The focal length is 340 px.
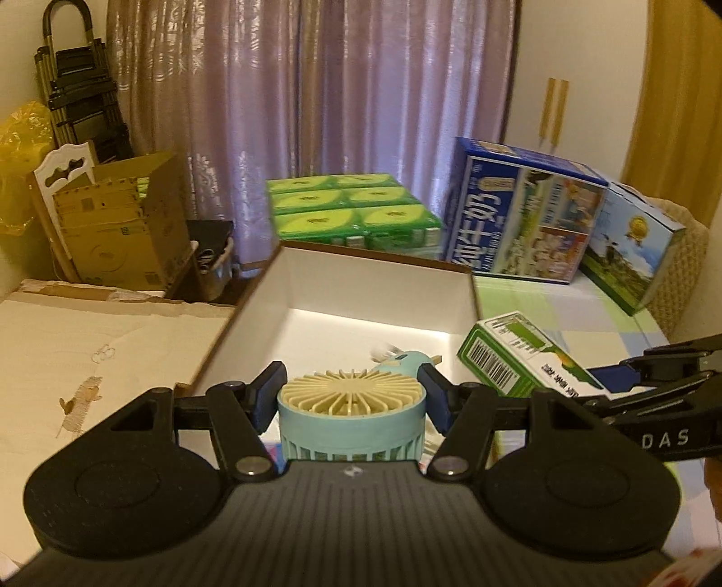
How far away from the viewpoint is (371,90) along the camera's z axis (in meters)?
1.255

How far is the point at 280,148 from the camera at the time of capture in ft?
4.676

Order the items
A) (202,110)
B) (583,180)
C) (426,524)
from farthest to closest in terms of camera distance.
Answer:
(202,110) → (583,180) → (426,524)

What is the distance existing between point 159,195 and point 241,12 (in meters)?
0.874

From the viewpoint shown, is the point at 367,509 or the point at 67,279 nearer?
the point at 367,509

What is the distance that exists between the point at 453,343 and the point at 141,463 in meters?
0.431

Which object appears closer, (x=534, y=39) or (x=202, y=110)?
(x=534, y=39)

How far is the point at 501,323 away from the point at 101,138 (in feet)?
5.874

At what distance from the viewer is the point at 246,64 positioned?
115.4 centimetres

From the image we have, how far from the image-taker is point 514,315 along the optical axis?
211 millimetres

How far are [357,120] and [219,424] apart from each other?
4.769 ft

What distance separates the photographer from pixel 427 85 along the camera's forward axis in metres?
1.184

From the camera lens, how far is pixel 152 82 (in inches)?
46.33

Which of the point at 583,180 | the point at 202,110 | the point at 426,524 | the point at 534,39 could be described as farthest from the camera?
the point at 202,110

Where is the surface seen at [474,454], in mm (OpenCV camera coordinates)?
(26, 36, 63)

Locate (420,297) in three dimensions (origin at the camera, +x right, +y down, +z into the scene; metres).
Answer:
(0.088, 0.014, 0.438)

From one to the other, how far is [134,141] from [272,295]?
1.607m

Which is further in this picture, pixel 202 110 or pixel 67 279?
pixel 202 110

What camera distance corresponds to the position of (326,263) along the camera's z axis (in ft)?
1.416

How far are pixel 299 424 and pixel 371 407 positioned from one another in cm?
2.8

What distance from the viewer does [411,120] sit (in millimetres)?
1286

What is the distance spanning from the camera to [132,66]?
3.664 ft

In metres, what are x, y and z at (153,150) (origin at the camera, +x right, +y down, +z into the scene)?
(-1.012, -0.692, 1.385)
